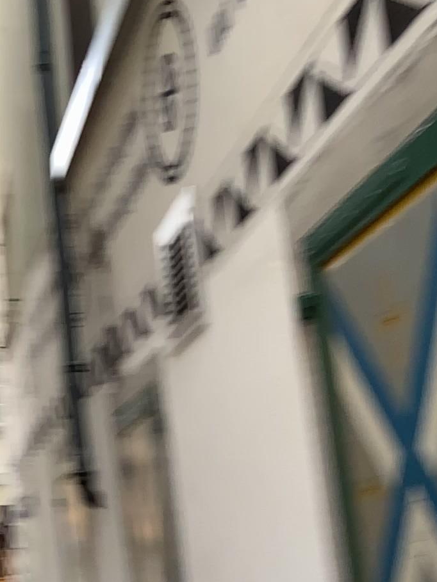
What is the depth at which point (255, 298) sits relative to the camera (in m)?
3.35

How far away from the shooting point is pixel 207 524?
4.07 m

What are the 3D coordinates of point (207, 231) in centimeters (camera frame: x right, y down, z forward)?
(-4, -22, 390)

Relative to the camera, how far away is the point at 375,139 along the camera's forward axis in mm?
2506

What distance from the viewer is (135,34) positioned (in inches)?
188

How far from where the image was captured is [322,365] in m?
2.86

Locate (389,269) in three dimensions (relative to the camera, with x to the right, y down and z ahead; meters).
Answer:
(0.41, -0.05, 2.45)

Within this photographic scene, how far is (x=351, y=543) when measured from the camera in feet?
9.08

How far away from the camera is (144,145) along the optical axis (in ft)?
15.6

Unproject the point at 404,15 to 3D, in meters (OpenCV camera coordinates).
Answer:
(0.42, -0.61, 2.37)

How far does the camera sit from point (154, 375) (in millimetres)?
4813

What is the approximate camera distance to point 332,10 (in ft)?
8.93
